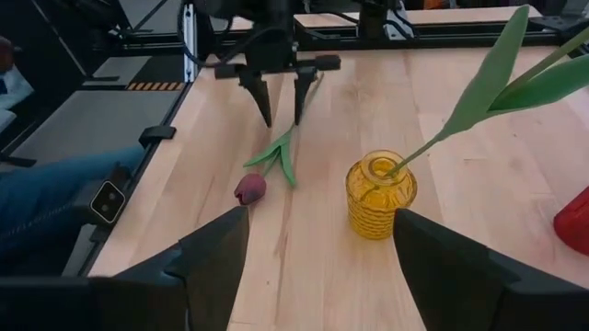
(1) Camera's view: is leftward or rightward the way to push the red vase at (571, 219) so it ends up touching the yellow vase at (381, 193)?
Solution: leftward
(2) If this photo were rotated 360 degrees, which side would the red vase at (571, 219) be on, right or left?
Solution: right
